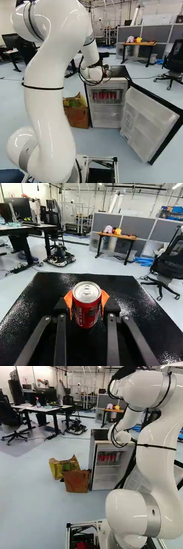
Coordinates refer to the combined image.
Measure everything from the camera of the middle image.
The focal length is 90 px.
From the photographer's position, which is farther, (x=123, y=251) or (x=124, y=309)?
(x=123, y=251)

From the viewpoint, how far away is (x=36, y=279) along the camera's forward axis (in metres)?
0.354

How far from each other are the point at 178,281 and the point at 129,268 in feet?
3.668

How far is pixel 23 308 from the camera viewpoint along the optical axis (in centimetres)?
23.7

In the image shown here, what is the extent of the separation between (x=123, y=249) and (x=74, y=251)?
5.115 feet

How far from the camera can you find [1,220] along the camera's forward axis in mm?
1483

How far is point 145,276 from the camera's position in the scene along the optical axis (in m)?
2.111

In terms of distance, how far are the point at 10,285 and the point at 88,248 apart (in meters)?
2.778

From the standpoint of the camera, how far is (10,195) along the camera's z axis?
16.215 ft

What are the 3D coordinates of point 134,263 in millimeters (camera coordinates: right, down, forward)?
(1271, -308, 2825)

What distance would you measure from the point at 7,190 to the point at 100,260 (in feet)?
22.380

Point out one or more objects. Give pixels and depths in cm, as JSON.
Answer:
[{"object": "red can", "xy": [86, 307], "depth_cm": 16.3}, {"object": "wooden desk", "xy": [117, 236], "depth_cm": 233.5}]

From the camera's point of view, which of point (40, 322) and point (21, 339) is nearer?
point (40, 322)

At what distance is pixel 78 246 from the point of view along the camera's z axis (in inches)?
145.42

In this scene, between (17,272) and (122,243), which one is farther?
(122,243)

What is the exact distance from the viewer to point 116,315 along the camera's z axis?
134 millimetres

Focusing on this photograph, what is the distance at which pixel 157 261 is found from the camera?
166.4 cm

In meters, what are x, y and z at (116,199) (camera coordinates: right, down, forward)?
(0.704, -2.150, 2.730)
